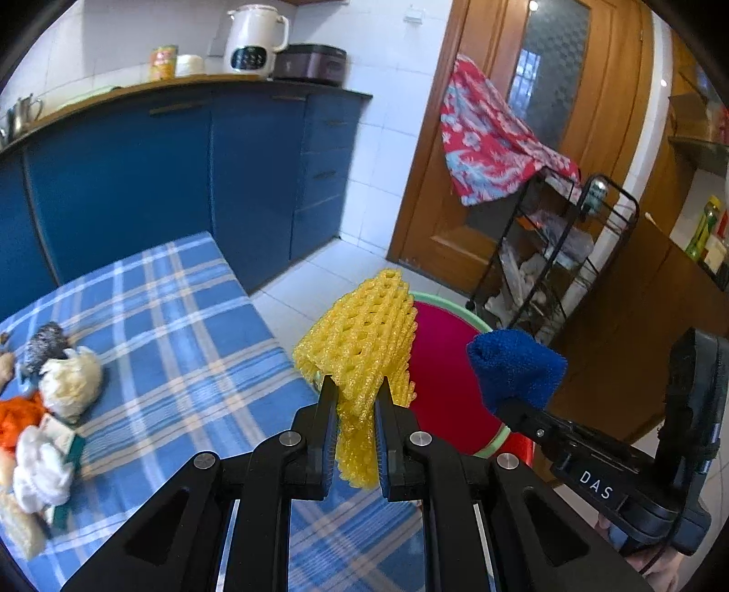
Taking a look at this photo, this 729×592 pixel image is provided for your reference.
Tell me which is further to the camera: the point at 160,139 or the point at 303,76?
the point at 303,76

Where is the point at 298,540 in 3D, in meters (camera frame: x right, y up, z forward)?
(-0.038, -0.146, 0.132)

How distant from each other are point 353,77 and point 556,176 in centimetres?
95.2

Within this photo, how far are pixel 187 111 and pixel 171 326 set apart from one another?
550 mm

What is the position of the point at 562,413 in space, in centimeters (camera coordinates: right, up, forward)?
(68.2, -34.3, 71.1)

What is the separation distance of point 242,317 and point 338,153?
3.509 feet

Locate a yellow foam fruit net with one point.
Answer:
[360, 337]

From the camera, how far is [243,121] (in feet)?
1.93

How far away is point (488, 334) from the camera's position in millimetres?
151

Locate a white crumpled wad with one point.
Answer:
(71, 380)

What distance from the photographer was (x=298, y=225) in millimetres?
1109

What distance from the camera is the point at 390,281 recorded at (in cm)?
14.3

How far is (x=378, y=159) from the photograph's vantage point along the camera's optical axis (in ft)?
3.78

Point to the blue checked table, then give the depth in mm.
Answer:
(182, 346), 221 mm

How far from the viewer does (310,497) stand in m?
0.06

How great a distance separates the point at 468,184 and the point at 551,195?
1.211 feet

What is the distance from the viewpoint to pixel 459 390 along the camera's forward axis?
395 mm

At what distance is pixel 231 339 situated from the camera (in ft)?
0.79

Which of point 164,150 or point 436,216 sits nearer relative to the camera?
point 164,150

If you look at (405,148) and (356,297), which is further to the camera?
(405,148)
